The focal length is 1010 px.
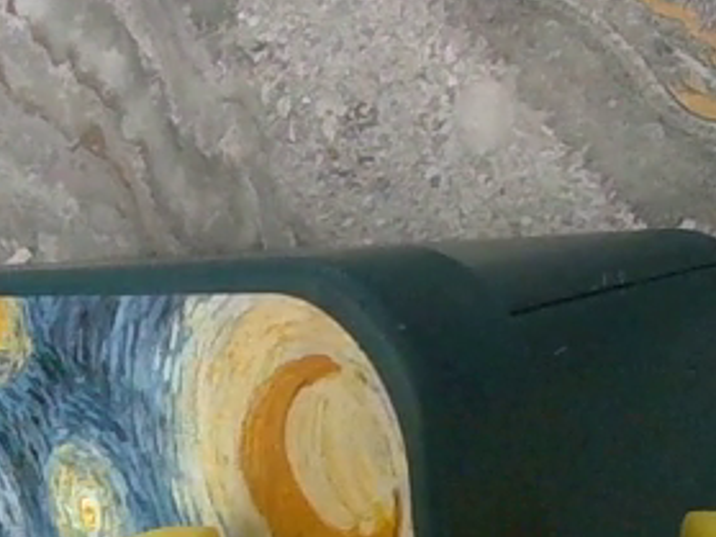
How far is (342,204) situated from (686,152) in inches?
2.69

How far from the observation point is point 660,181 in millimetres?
142

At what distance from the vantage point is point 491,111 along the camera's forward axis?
0.161 meters

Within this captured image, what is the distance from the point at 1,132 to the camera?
26.8cm

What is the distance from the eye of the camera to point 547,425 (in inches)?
3.60

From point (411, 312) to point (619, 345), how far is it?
3.1 centimetres

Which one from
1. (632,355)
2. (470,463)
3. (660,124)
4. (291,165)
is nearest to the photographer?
(470,463)

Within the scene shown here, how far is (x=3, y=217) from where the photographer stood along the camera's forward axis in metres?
0.270

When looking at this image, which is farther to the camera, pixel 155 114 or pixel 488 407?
pixel 155 114

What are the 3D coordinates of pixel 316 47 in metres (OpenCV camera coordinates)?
(-0.008, -0.041, 0.186)

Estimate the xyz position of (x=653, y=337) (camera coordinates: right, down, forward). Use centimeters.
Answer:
(3.3, 0.8, 11.0)

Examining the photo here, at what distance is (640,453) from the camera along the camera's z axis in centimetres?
10.4

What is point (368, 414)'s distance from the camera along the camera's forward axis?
0.082 metres

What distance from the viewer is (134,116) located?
22.7 centimetres

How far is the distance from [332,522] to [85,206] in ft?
0.568

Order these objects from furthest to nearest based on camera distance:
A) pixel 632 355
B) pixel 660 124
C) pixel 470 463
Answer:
pixel 660 124
pixel 632 355
pixel 470 463

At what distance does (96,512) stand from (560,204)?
3.18 inches

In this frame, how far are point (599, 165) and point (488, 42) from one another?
0.028m

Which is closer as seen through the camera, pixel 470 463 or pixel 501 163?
pixel 470 463

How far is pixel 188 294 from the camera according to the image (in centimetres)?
9.6

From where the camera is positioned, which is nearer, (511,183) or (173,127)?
(511,183)

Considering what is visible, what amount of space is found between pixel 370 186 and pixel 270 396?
95mm

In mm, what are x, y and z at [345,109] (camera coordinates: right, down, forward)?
(-2, -29, 183)
